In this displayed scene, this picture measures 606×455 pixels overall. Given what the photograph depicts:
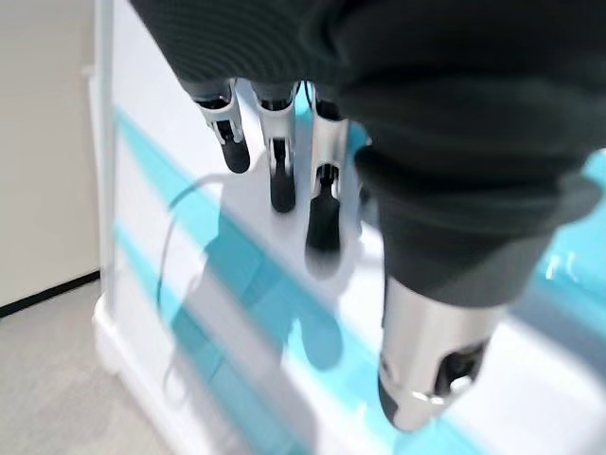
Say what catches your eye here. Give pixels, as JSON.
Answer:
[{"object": "dark ribbed cover", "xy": [454, 143]}]

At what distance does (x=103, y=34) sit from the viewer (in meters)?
0.17
